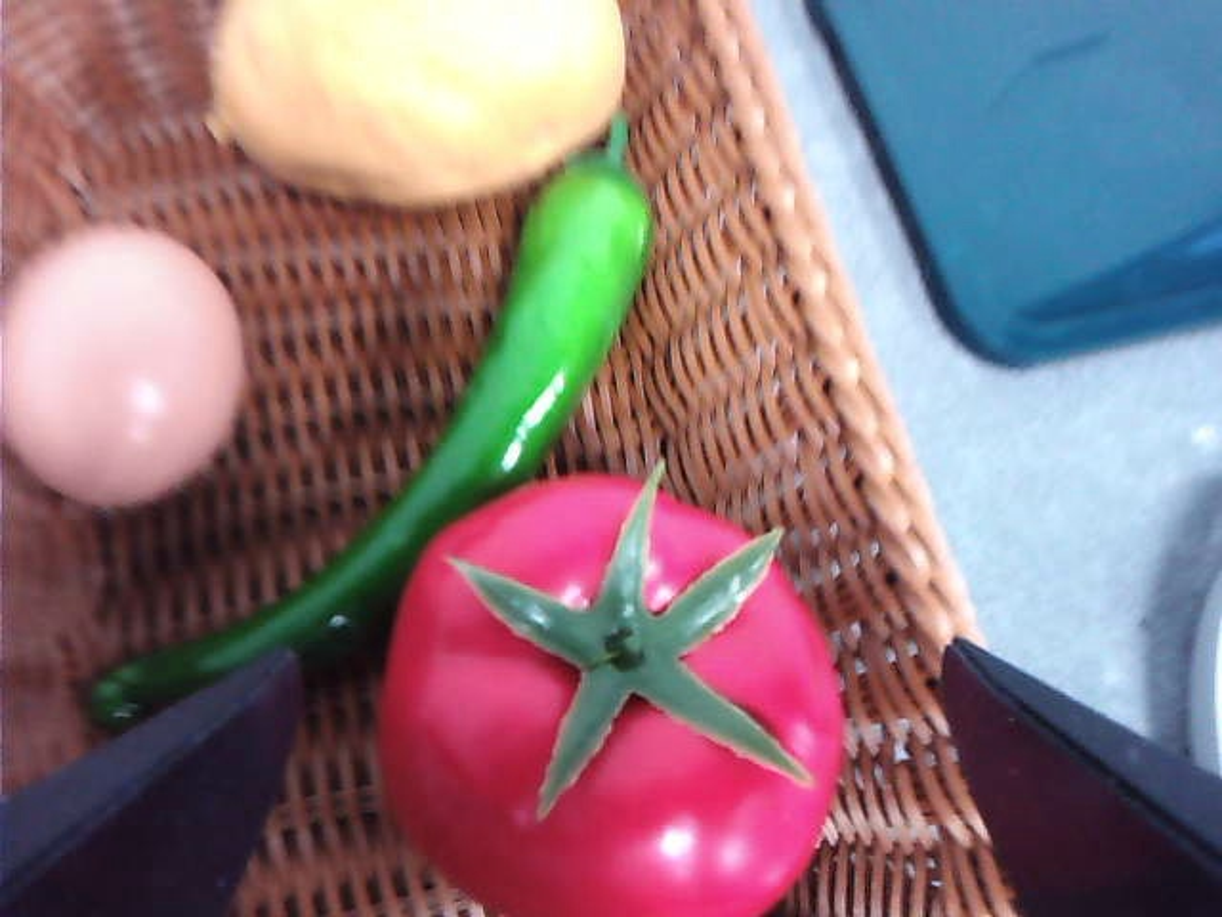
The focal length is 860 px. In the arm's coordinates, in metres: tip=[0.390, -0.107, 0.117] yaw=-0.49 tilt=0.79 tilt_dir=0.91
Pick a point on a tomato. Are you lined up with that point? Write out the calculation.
Tomato: pixel (613, 698)
Where the gripper would land if it went straight down: (622, 678)
Error right in the image: about -0.002 m
Error up in the image: about -0.003 m
Image right, in the arm's axes = (cos(yaw), sin(yaw)) = (cos(-0.49), sin(-0.49)) = (0.882, -0.471)
Image up, in the arm's axes = (-sin(yaw), cos(yaw)) = (0.471, 0.882)
Move = error right * image right + error up * image up = -0.002 * (0.882, -0.471) + (-0.003) * (0.471, 0.882) = (-0.003, -0.002) m
New position = tip + move = (0.390, -0.107) + (-0.003, -0.002) = (0.387, -0.109) m
Length of the move = sqrt((-0.003)^2 + (-0.002)^2) = 0.004 m
Lined up (within 0.02 m)? 0.004 < 0.02, so yes
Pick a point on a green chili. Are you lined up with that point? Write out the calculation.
Green chili: pixel (516, 381)
Where the gripper would land if it went straight down: (622, 678)
Error right in the image: about -0.017 m
Error up in the image: about 0.069 m
Image right, in the arm's axes = (cos(yaw), sin(yaw)) = (cos(-0.49), sin(-0.49)) = (0.882, -0.471)
Image up, in the arm's axes = (-sin(yaw), cos(yaw)) = (0.471, 0.882)
Move = error right * image right + error up * image up = -0.017 * (0.882, -0.471) + 0.069 * (0.471, 0.882) = (0.018, 0.069) m
New position = tip + move = (0.390, -0.107) + (0.018, 0.069) = (0.408, -0.038) m
Length of the move = sqrt(0.018^2 + 0.069^2) = 0.071 m
Lined up (within 0.02 m)? 0.071 >= 0.02, so no
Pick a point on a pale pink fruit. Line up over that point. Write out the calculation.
Pale pink fruit: pixel (117, 365)
Where the gripper would land if it went straight down: (622, 678)
Error right in the image: about -0.092 m
Error up in the image: about 0.061 m
Image right, in the arm's axes = (cos(yaw), sin(yaw)) = (cos(-0.49), sin(-0.49)) = (0.882, -0.471)
Image up, in the arm's axes = (-sin(yaw), cos(yaw)) = (0.471, 0.882)
Move = error right * image right + error up * image up = -0.092 * (0.882, -0.471) + 0.061 * (0.471, 0.882) = (-0.052, 0.097) m
New position = tip + move = (0.390, -0.107) + (-0.052, 0.097) = (0.338, -0.010) m
Length of the move = sqrt((-0.052)^2 + 0.097^2) = 0.110 m
Lined up to begin with (within 0.02 m)? 0.110 >= 0.02, so no
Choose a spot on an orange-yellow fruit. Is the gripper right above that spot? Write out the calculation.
Orange-yellow fruit: pixel (415, 86)
Where the gripper would land if it went straight down: (622, 678)
Error right in the image: about -0.042 m
Error up in the image: about 0.121 m
Image right, in the arm's axes = (cos(yaw), sin(yaw)) = (cos(-0.49), sin(-0.49)) = (0.882, -0.471)
Image up, in the arm's axes = (-sin(yaw), cos(yaw)) = (0.471, 0.882)
Move = error right * image right + error up * image up = -0.042 * (0.882, -0.471) + 0.121 * (0.471, 0.882) = (0.020, 0.127) m
New position = tip + move = (0.390, -0.107) + (0.020, 0.127) = (0.410, 0.020) m
Length of the move = sqrt(0.020^2 + 0.127^2) = 0.129 m
Lined up (within 0.02 m)? 0.129 >= 0.02, so no
